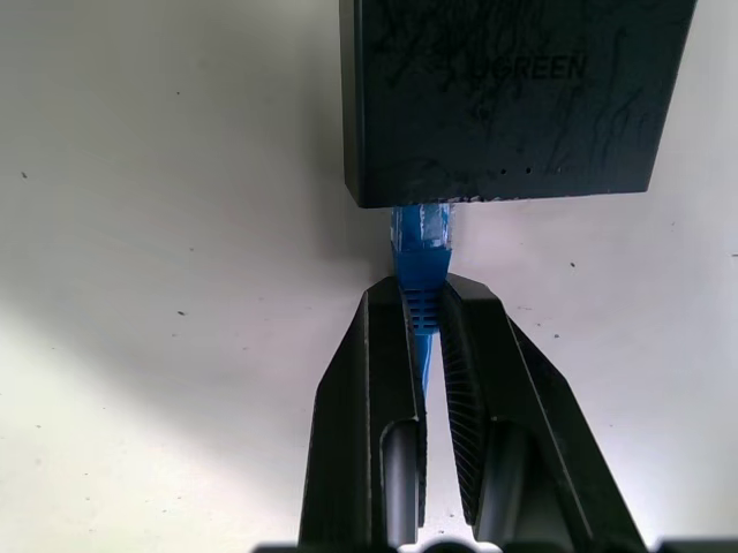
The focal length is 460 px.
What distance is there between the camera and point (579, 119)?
67 mm

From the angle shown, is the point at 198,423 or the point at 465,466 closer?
the point at 465,466

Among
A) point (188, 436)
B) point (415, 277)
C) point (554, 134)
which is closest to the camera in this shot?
point (554, 134)

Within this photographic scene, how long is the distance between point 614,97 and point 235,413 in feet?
0.341

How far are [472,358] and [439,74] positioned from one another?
4.1 cm

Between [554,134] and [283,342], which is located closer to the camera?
[554,134]

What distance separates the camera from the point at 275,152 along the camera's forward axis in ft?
0.290

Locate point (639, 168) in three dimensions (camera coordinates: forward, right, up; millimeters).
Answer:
(71, 43, 17)

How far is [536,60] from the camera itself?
63mm

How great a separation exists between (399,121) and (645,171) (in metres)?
0.040

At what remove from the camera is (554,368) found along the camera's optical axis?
0.069 m

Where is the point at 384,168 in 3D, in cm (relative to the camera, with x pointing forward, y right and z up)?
(6.7, 0.3, 1.6)

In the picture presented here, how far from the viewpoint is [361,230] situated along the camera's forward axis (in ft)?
0.321

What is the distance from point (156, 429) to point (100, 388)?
0.017 m

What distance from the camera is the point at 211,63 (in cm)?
8.1

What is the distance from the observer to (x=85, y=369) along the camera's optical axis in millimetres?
107

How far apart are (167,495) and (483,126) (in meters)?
0.127

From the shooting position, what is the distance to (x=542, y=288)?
10.8 centimetres

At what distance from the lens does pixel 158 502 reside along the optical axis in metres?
0.128

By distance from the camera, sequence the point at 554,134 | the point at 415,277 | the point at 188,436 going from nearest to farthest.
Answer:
the point at 554,134
the point at 415,277
the point at 188,436

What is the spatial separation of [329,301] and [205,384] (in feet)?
0.123

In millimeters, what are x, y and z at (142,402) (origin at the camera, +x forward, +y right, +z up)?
(112, -55, -31)
